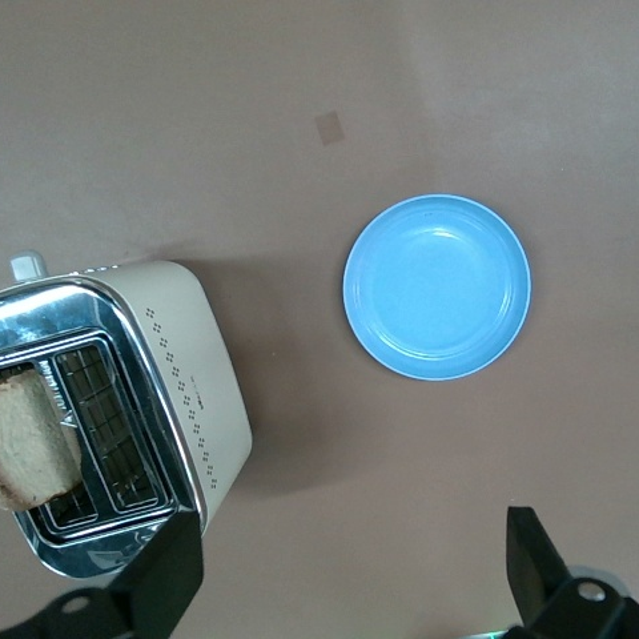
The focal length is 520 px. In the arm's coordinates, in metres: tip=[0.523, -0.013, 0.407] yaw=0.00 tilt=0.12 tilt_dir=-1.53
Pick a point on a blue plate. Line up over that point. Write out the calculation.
Blue plate: at (437, 273)
Spot straight below the gripper: (378, 304)
Gap right in the image ≈ 0.064 m
Gap up in the image ≈ 0.032 m
Image right, in the arm's axes = (cos(yaw), sin(yaw)) = (cos(0.00), sin(0.00)) = (1.000, 0.000)
Image up, in the arm's axes = (-sin(yaw), cos(yaw)) = (0.000, 1.000)
Move = gap right × image right + gap up × image up = 0.064 × (1.000, 0.000) + 0.032 × (0.000, 1.000) = (0.064, 0.032) m
Goal = tip + move = (0.523, -0.013) + (0.064, 0.032) = (0.587, 0.019) m
Length of the move = √(0.064² + 0.032²) = 0.072 m
Lined up before the move (within 0.02 m)? 0.072 ≥ 0.02, so no
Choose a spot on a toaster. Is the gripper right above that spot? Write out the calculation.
Toaster: at (124, 340)
Spot straight below the gripper: (378, 304)
Gap right in the image ≈ -0.190 m
Gap up in the image ≈ 0.007 m, ignoring height (the point only appears below the landing spot because of the viewpoint)
Image right, in the arm's axes = (cos(yaw), sin(yaw)) = (cos(0.00), sin(0.00)) = (1.000, 0.000)
Image up, in the arm's axes = (-sin(yaw), cos(yaw)) = (0.000, 1.000)
Move = gap right × image right + gap up × image up = -0.190 × (1.000, 0.000) + 0.007 × (0.000, 1.000) = (-0.190, 0.007) m
Goal = tip + move = (0.523, -0.013) + (-0.190, 0.007) = (0.333, -0.006) m
Length of the move = √((-0.190)² + 0.007²) = 0.190 m
Lined up (within 0.02 m)? 0.190 ≥ 0.02, so no
